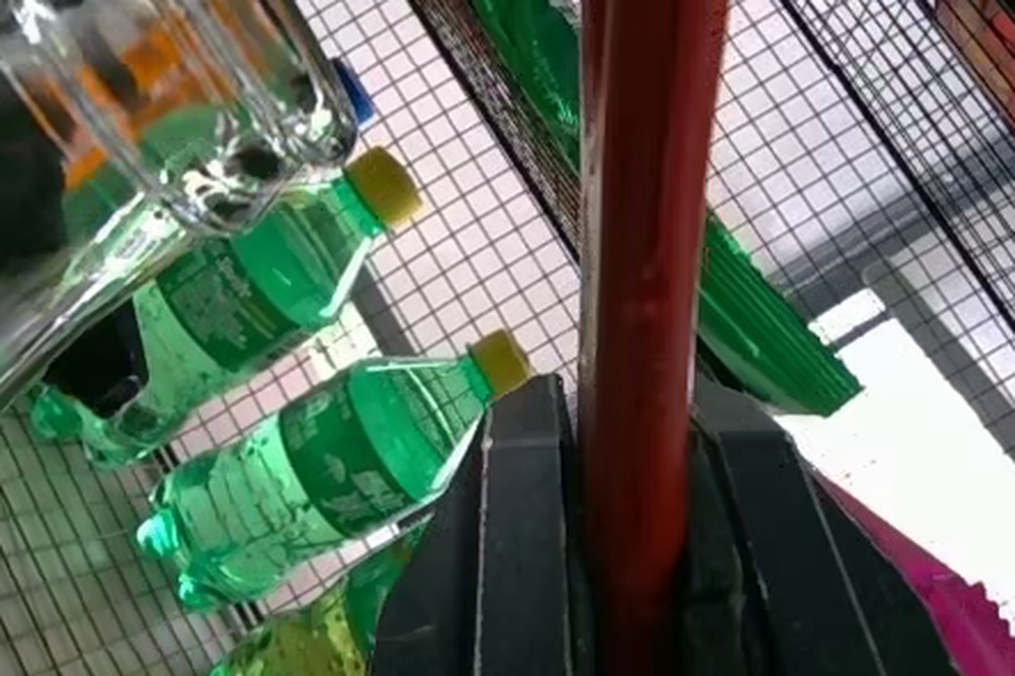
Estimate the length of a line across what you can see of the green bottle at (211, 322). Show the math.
Real size ≈ 16.4 cm
Edge pixels: (51, 439), (409, 179)
Size in the image = √((409 − 51)² + (439 − 179)²) = 442 px
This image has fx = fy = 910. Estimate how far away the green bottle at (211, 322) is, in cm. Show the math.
Distance = focal length × real size / size in the image = 910 × 16.4 / 442 = 33.8 cm
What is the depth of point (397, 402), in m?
0.332
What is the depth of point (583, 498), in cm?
7.0
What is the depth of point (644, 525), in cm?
6.7
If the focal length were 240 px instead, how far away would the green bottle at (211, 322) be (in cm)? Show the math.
Distance = focal length × real size / size in the image = 240 × 16.4 / 442 = 8.9 cm
